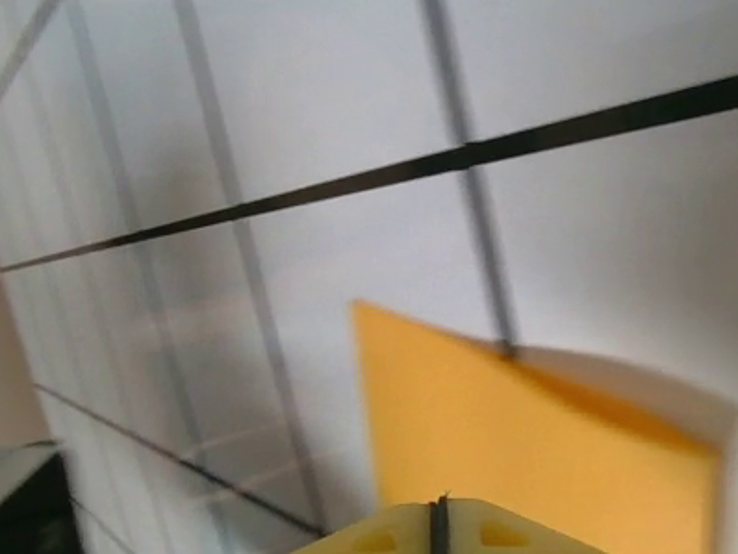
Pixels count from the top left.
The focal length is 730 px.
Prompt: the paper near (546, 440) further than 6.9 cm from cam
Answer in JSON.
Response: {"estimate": true}

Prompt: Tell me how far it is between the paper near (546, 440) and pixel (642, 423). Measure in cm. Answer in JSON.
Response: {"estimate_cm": 2.3}

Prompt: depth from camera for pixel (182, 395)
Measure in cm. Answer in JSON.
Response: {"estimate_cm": 30.0}

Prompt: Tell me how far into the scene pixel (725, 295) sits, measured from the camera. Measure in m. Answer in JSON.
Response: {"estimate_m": 0.092}

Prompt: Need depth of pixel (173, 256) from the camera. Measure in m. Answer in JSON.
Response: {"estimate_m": 0.265}

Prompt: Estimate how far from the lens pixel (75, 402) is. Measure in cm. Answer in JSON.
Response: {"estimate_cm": 50.8}

